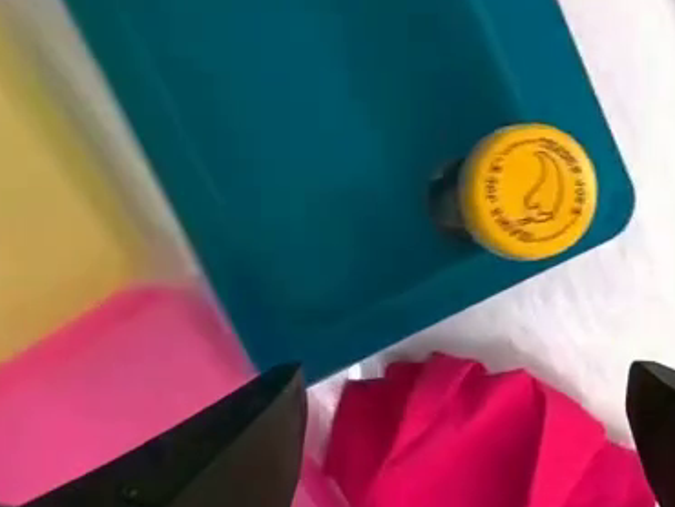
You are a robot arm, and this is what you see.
Looking at this photo, what's the depth of the round yellow lid (mm)? No need to be exact.
Answer:
Roughly 213 mm from the viewpoint.
From this photo, how wide is the round yellow lid (mm)? No need to be exact.
Answer:
Just about 49 mm.
